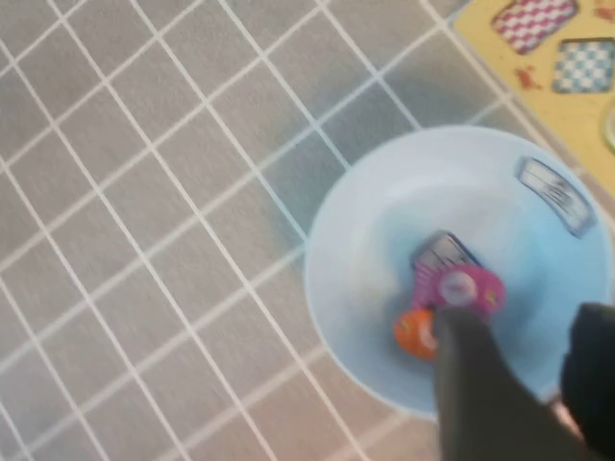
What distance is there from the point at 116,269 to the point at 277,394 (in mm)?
110

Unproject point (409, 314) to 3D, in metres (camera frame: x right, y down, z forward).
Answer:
(0.051, 0.036, 0.267)

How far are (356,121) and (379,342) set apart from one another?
11.1cm

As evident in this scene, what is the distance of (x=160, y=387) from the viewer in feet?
1.009

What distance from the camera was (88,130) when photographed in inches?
12.91

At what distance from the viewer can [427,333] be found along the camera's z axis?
26.3cm

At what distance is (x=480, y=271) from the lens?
0.260 metres

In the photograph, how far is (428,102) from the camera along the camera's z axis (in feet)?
0.941

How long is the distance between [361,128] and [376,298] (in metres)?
0.086

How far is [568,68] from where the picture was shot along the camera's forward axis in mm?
269

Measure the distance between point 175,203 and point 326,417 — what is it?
136mm

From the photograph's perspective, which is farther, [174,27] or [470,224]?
[174,27]

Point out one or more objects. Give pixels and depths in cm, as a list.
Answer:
- bowl [364,239]: 28.2 cm

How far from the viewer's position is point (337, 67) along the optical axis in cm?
29.8

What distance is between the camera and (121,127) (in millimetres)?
323

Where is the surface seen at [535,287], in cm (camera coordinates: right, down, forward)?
(10.6, 2.3, 26.4)

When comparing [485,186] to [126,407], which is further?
[126,407]

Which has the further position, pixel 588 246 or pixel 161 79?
pixel 161 79
